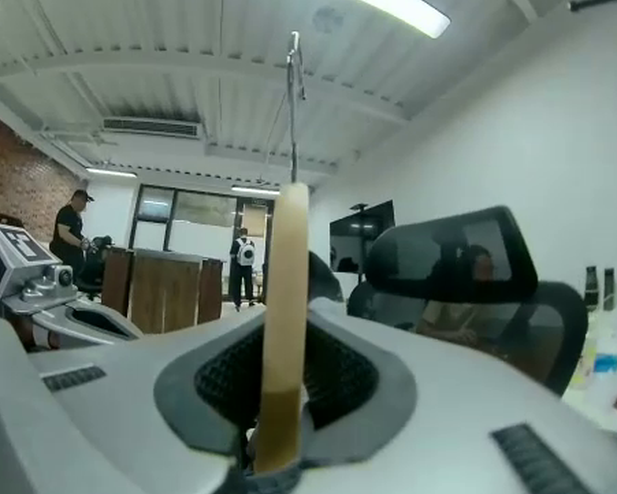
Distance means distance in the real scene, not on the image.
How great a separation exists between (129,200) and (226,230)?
2244 millimetres

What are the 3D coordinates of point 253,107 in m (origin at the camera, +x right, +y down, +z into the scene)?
(-0.624, -1.608, 1.986)

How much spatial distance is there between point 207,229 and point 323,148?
2889 mm

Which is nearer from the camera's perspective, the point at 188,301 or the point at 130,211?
the point at 188,301

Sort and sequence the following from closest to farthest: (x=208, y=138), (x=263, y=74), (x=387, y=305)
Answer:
(x=387, y=305), (x=263, y=74), (x=208, y=138)

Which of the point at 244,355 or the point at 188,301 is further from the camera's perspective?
the point at 188,301

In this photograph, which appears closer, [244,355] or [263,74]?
[244,355]

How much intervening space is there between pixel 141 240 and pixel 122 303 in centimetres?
279.0

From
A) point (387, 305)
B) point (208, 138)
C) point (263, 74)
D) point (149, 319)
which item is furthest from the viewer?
point (208, 138)

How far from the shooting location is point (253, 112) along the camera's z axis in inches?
81.88

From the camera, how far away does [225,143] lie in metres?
2.750

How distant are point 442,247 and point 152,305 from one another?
2.378m

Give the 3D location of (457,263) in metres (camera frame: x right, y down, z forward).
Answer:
(0.280, 0.039, 0.353)

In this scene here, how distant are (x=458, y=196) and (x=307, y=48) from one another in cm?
179.4

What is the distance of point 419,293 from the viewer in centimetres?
41.7

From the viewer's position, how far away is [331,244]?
9.240 feet

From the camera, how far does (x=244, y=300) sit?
416.8 centimetres

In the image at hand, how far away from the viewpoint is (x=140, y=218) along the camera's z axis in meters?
3.579

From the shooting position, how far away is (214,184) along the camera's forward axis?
3950 millimetres

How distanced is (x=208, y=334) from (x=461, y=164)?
6.681 ft

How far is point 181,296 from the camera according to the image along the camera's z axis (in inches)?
77.18

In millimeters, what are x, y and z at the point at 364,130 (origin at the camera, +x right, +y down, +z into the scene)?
(778, -1517, 2428)

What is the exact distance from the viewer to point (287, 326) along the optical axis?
0.072m
